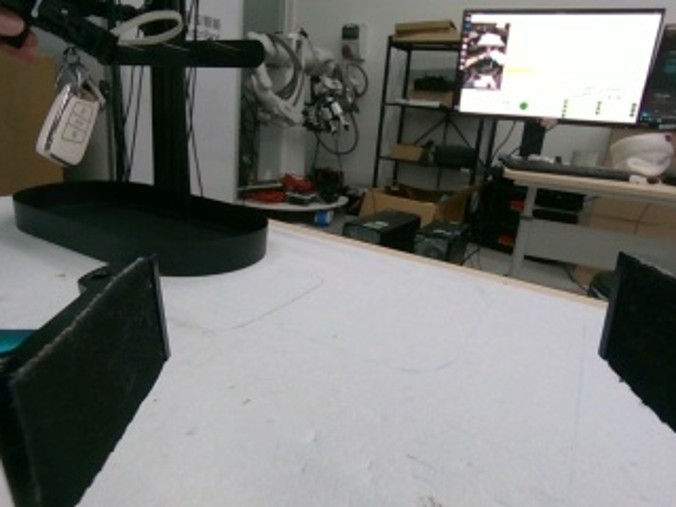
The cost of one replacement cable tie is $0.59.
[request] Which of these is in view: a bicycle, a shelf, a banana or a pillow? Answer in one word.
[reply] Shelf
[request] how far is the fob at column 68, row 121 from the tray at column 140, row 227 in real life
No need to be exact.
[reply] 0.15 meters
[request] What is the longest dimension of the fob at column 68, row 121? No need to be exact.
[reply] 0.08 meters
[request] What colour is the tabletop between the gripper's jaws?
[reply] White
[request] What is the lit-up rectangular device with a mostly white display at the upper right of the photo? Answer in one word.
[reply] Monitor
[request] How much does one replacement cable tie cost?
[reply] $0.59
